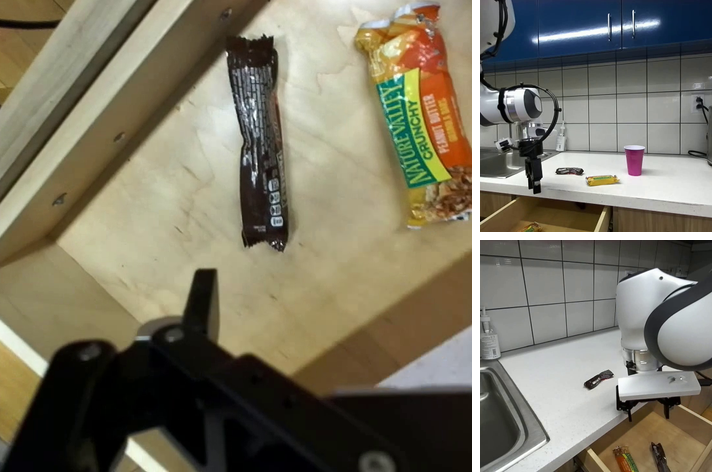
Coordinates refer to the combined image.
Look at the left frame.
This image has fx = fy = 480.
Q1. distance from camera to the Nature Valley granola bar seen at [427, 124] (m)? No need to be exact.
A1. ~0.27 metres.

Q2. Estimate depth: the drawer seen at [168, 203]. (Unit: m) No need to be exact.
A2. ~0.35 metres.

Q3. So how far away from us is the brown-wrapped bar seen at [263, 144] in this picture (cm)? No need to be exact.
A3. ~29 centimetres.

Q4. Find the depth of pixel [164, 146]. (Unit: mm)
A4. ~337 millimetres.

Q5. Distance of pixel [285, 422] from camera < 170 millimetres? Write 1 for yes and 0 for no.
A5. 1

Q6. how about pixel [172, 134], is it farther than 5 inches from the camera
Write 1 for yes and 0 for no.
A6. 1

